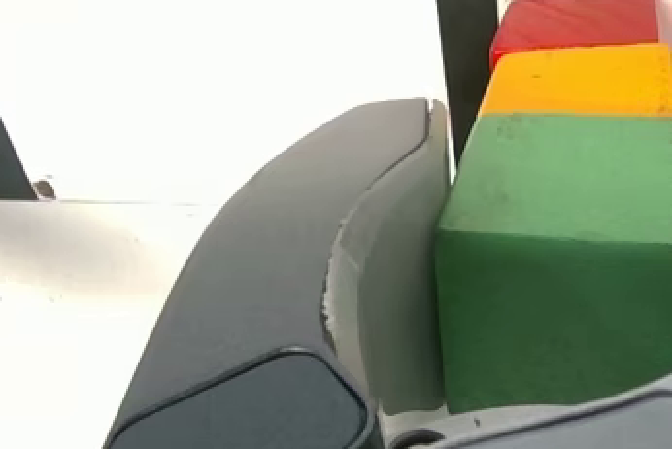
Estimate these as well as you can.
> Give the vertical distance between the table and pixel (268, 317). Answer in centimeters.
It's 16.1 centimetres up.
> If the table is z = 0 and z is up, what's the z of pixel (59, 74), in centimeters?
Its height is 0.0 centimetres.
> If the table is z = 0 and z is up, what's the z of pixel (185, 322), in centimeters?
Its height is 16.2 centimetres.
